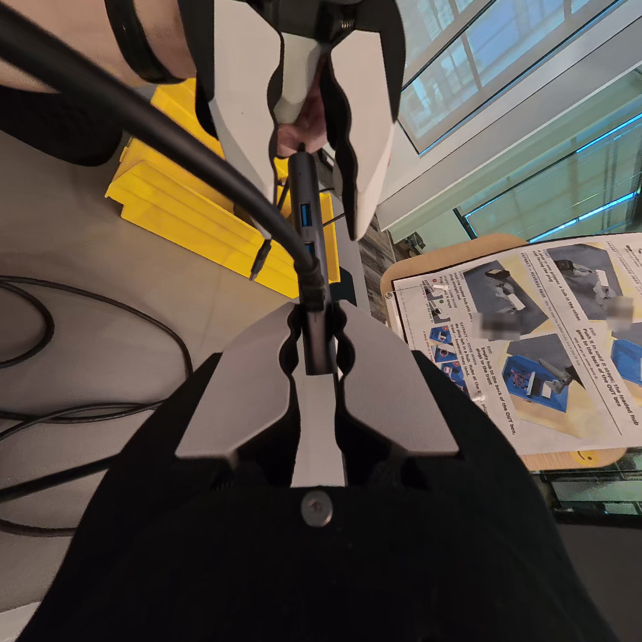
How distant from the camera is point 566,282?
382mm

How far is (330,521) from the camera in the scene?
0.05m

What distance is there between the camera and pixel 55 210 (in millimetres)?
268

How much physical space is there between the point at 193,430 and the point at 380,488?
1.85 inches

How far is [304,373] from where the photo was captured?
442 millimetres

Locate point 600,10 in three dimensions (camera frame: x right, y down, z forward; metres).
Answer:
(2.274, -2.527, 2.192)

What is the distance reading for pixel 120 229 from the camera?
12.16 inches

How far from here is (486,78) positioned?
2.53 m

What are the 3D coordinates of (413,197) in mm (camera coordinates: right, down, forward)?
(1114, -1499, 3258)

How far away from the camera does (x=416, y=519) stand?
0.05 m

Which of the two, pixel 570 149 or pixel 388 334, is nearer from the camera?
pixel 388 334

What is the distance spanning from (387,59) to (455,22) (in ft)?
10.65

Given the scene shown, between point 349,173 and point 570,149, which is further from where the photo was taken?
point 570,149

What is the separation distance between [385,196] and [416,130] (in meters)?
0.76

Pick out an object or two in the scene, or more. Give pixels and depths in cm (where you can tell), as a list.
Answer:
- yellow bin [194,215]: 30.4 cm
- hub [303,187]: 13.1 cm
- thick black cable [174,139]

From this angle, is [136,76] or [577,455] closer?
[136,76]

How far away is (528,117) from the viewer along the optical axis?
101.58 inches

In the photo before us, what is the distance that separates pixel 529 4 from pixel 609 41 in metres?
0.81
